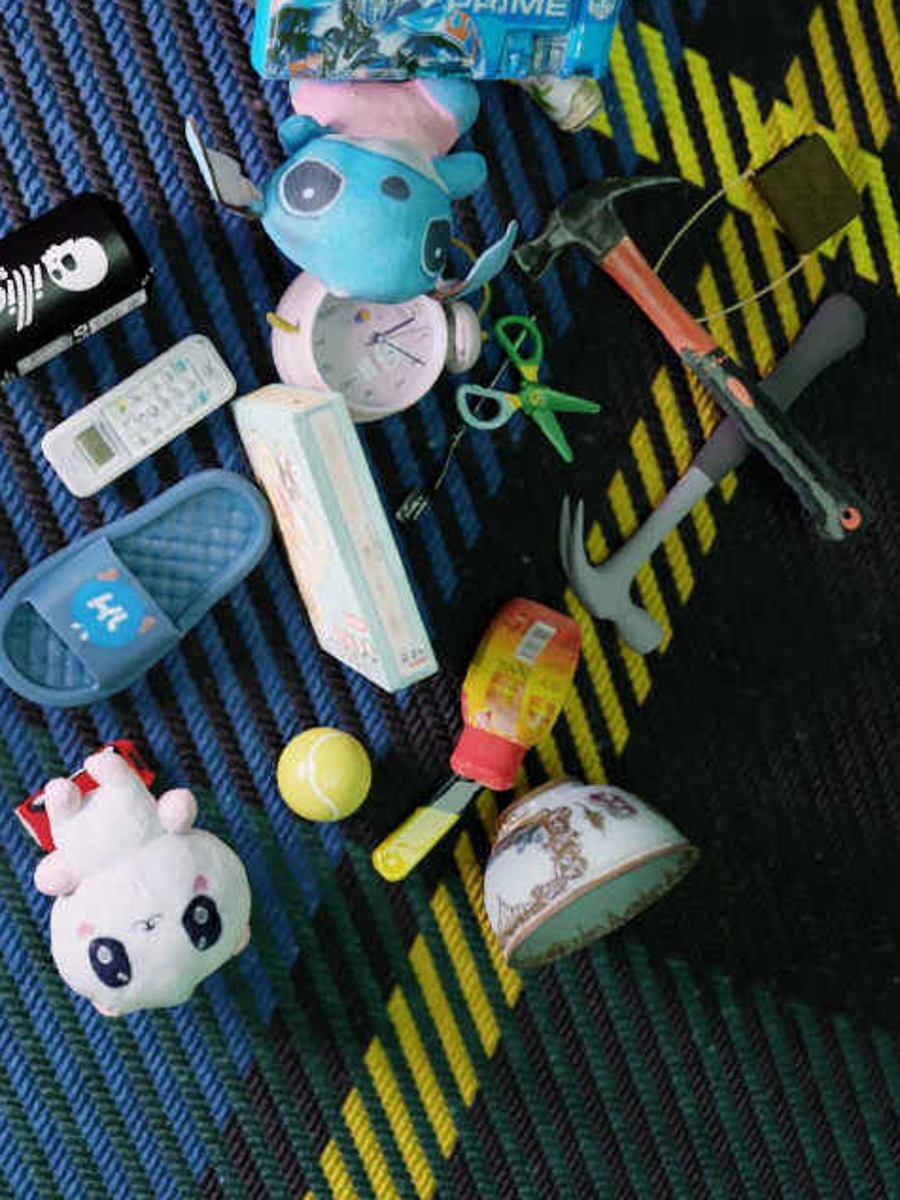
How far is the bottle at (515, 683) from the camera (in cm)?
124.8
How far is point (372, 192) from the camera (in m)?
1.069
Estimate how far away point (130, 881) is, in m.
1.107
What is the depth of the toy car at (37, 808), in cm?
118.2
